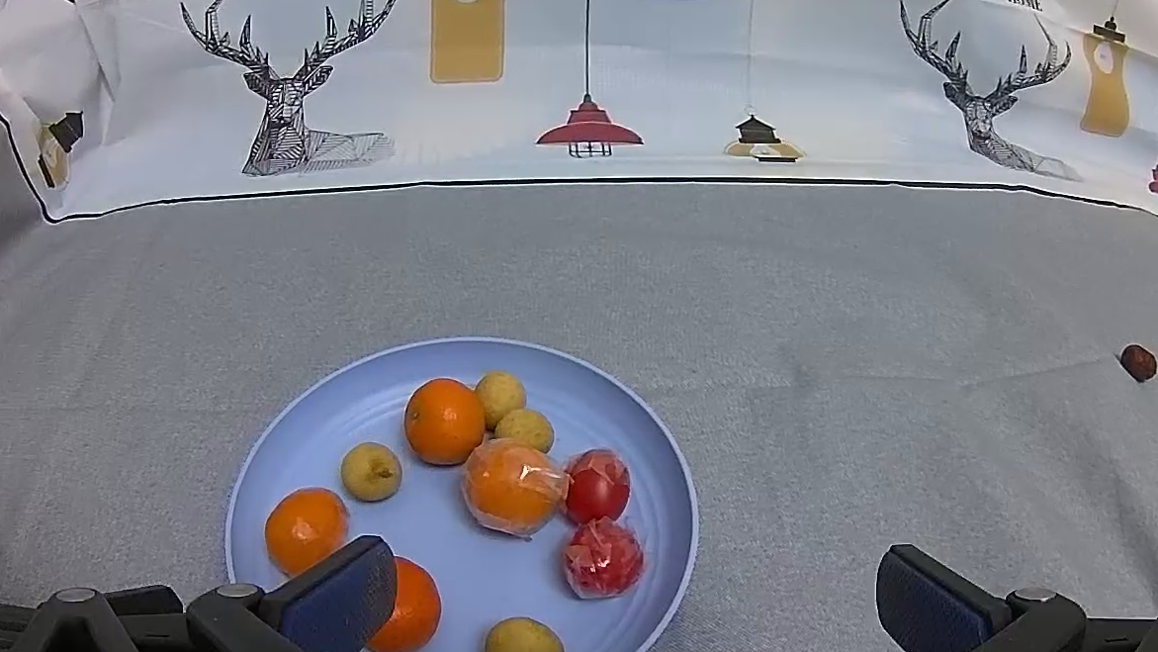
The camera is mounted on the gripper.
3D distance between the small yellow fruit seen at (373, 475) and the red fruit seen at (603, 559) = 11.0 cm
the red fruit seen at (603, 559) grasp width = 3.2 cm
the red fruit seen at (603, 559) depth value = 28.0 cm
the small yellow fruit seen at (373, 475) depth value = 30.7 cm
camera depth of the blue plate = 29.6 cm
